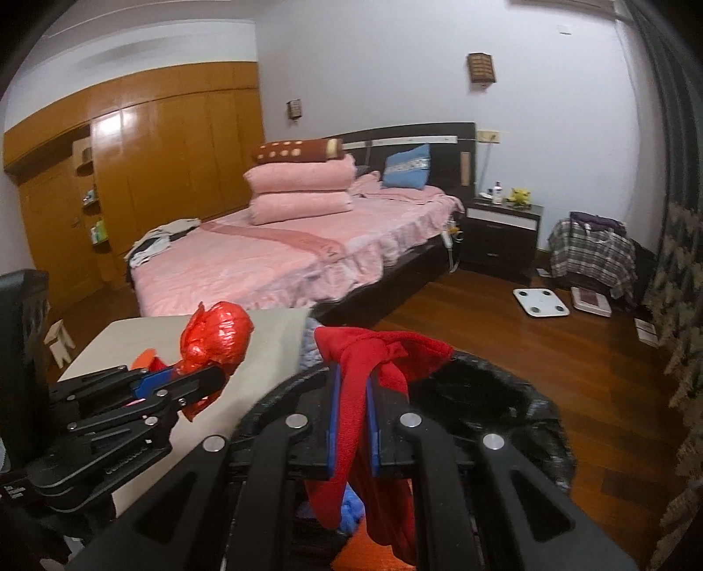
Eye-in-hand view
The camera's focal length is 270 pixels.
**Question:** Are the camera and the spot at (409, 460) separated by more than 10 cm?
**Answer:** No.

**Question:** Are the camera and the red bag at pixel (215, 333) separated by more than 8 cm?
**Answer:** Yes.

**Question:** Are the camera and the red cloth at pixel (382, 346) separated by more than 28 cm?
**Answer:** No.

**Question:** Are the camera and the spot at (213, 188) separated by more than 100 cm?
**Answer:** Yes.

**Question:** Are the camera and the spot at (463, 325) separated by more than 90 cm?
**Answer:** Yes.

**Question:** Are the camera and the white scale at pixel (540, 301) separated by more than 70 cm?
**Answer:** Yes.

